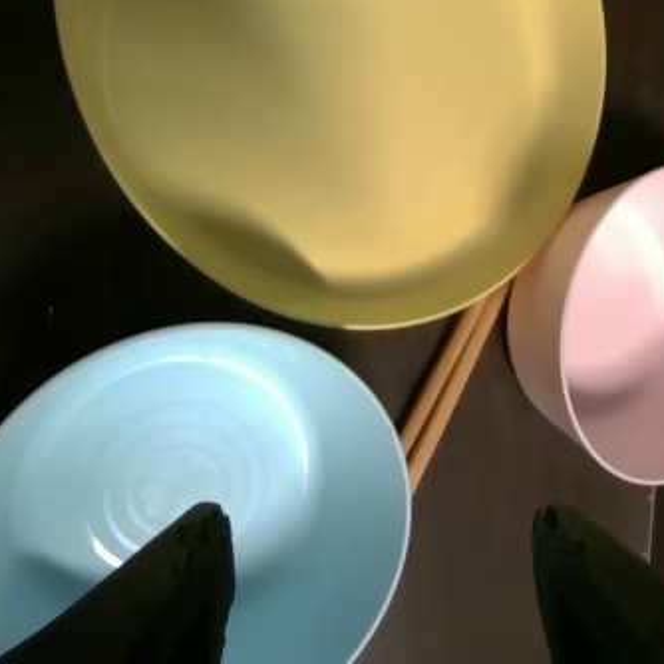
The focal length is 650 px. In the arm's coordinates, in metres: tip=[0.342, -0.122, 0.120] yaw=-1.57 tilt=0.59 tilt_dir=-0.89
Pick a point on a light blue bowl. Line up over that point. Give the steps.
Light blue bowl: pixel (211, 412)
Going straight down, the gripper lands at: (196, 380)
Gap right in the picture ≈ 0.005 m
Gap up in the picture ≈ -0.011 m
Picture right, in the arm's axes = (cos(yaw), sin(yaw)) = (cos(-1.57), sin(-1.57)) = (0.001, -1.000)
Picture up, in the arm's axes = (-sin(yaw), cos(yaw)) = (1.000, 0.001)
Move = gap right × picture right + gap up × picture up = 0.005 × (0.001, -1.000) + (-0.011) × (1.000, 0.001) = (-0.011, -0.005) m
New position = tip + move = (0.342, -0.122) + (-0.011, -0.005) = (0.331, -0.127) m
Length of the move = √((-0.011)² + (-0.005)²) = 0.012 m
Lined up already (within 0.02 m)? 0.012 < 0.02, so yes
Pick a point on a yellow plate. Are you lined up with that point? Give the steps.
Yellow plate: pixel (340, 96)
Going straight down, the gripper lands at: (196, 380)
Gap right in the picture ≈ 0.049 m
Gap up in the picture ≈ 0.092 m
Picture right, in the arm's axes = (cos(yaw), sin(yaw)) = (cos(-1.57), sin(-1.57)) = (0.001, -1.000)
Picture up, in the arm's axes = (-sin(yaw), cos(yaw)) = (1.000, 0.001)
Move = gap right × picture right + gap up × picture up = 0.049 × (0.001, -1.000) + 0.092 × (1.000, 0.001) = (0.092, -0.049) m
New position = tip + move = (0.342, -0.122) + (0.092, -0.049) = (0.434, -0.171) m
Length of the move = √(0.092² + (-0.049)²) = 0.104 m
Lined up (within 0.02 m)? 0.104 ≥ 0.02, so no
